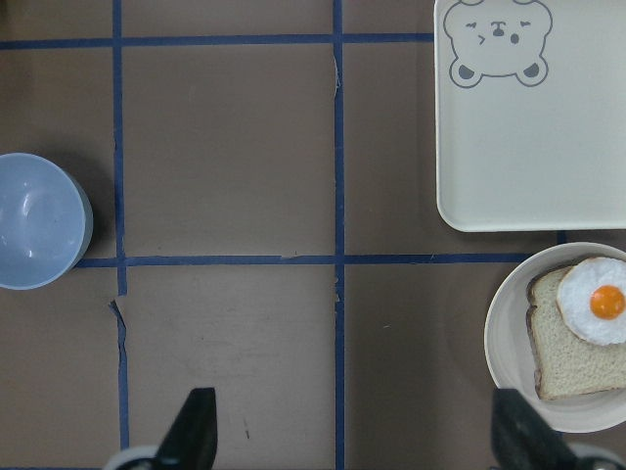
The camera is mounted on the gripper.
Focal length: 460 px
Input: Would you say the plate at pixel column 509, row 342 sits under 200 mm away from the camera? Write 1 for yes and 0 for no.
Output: 0
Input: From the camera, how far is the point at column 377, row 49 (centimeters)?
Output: 47.6
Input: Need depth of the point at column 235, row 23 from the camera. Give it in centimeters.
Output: 47.7
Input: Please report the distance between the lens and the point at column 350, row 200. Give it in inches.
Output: 19.3
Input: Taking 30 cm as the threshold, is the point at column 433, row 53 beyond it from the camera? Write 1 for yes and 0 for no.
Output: 1
